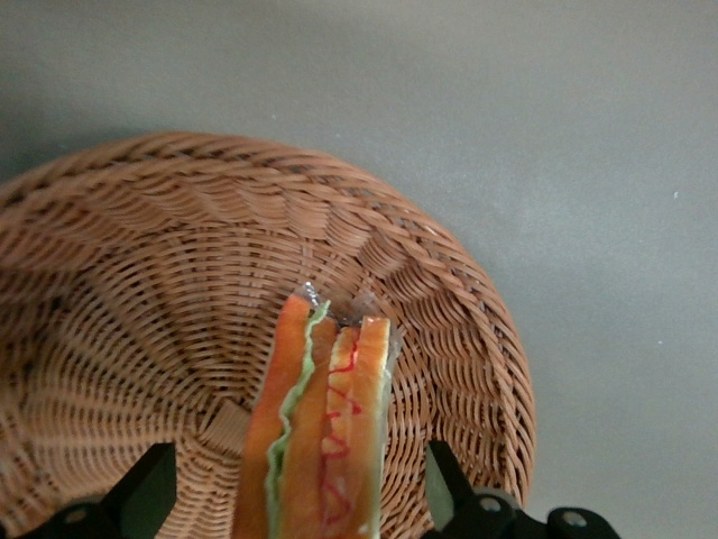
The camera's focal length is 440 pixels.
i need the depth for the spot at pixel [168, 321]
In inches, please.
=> 8.5
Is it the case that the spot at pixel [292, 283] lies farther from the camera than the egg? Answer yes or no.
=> Egg not visible
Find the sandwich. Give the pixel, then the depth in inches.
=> [320, 439], 5.9 inches
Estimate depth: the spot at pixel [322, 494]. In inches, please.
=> 5.5
